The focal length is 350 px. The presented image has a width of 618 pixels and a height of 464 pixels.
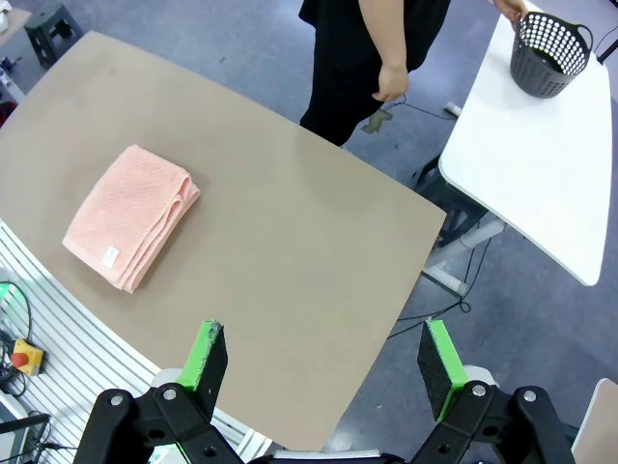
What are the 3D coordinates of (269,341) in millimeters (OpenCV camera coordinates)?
(-77, 197, 641)

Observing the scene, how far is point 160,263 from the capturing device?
66.0 centimetres

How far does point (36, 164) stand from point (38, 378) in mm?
567

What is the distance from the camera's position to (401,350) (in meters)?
1.55

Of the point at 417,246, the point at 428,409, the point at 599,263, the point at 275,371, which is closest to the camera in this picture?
the point at 275,371

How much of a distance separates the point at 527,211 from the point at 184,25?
2.26 m

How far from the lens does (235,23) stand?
195.3 centimetres

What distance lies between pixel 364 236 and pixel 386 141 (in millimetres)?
1260

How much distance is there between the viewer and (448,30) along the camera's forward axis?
2159mm

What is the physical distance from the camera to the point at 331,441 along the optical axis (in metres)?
1.41

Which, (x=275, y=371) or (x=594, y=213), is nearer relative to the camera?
(x=275, y=371)

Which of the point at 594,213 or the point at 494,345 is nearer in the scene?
the point at 594,213

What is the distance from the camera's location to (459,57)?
2.09 m

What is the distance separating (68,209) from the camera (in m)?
0.67

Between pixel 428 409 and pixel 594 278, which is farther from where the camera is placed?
pixel 428 409

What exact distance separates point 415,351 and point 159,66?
1548 millimetres

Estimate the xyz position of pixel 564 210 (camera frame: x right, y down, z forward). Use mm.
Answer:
(722, -80, 807)

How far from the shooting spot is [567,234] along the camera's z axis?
78.7 cm

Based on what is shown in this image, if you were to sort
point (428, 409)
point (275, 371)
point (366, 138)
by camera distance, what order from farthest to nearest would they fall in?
point (366, 138)
point (428, 409)
point (275, 371)

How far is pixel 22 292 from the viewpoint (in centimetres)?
72.8

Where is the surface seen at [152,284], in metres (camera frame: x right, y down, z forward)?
(-0.318, 0.093, 0.647)

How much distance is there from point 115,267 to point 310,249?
1.274 ft

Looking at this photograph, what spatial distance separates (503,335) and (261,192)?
1.55 meters
